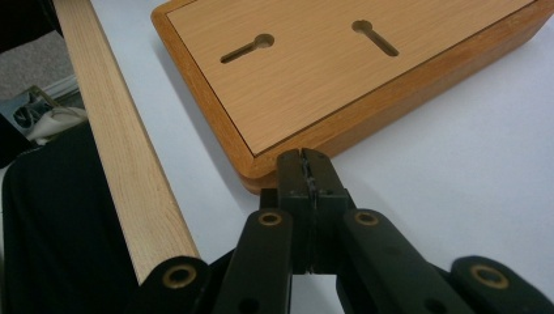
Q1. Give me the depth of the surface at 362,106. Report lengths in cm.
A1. Approximately 11.5 cm

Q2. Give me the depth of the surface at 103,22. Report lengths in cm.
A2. Approximately 18.5 cm

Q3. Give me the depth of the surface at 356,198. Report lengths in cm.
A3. Approximately 12.3 cm

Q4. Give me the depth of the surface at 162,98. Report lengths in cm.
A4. Approximately 15.5 cm

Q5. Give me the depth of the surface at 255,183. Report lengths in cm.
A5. Approximately 11.0 cm

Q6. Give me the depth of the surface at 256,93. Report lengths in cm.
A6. Approximately 12.2 cm

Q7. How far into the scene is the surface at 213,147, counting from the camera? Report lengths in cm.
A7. Approximately 14.0 cm

